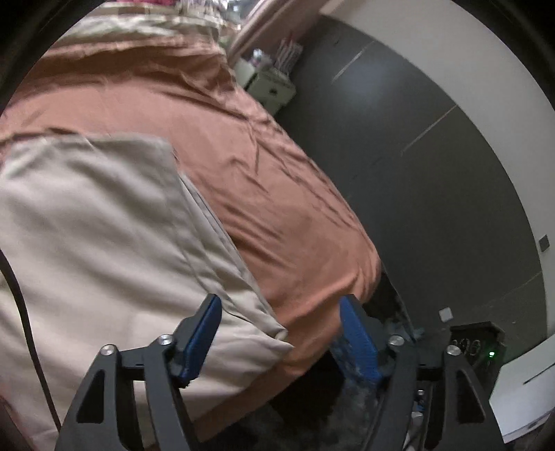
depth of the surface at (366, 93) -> approximately 106.5 centimeters
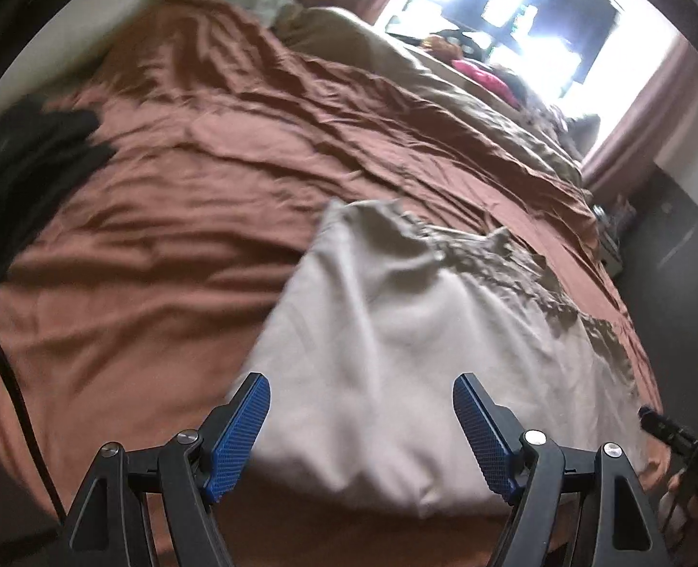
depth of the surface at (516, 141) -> approximately 90.1 centimeters
